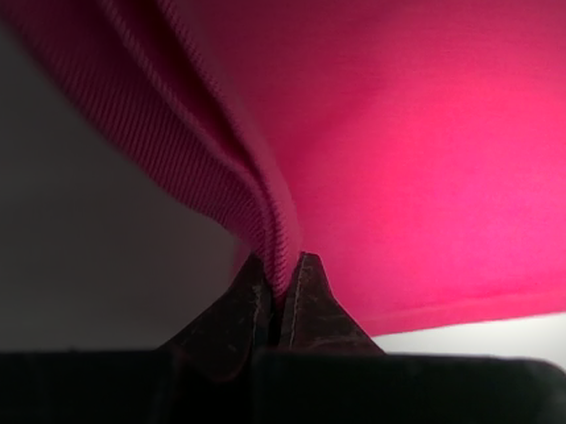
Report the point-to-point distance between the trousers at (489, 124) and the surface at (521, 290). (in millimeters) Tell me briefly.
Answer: Roughly 110 mm in a straight line.
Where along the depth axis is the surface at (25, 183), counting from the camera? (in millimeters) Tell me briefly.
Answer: Approximately 240 mm.
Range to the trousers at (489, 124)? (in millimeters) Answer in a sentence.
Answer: It's about 279 mm away.
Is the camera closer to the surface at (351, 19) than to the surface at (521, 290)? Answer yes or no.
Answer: yes
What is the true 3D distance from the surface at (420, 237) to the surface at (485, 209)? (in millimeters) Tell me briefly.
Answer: Straight line: 43 mm.
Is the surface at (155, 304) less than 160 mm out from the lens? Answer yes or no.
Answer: no
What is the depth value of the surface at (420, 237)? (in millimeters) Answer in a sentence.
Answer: The camera is 284 mm from the surface at (420, 237).
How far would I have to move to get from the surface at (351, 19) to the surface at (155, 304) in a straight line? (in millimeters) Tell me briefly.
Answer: About 175 mm, straight-line.
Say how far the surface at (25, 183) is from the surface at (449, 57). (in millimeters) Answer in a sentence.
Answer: I'd say 215 mm.
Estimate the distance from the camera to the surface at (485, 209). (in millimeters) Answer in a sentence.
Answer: It's 290 mm away.
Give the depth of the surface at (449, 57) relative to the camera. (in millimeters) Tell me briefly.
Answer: Roughly 263 mm.
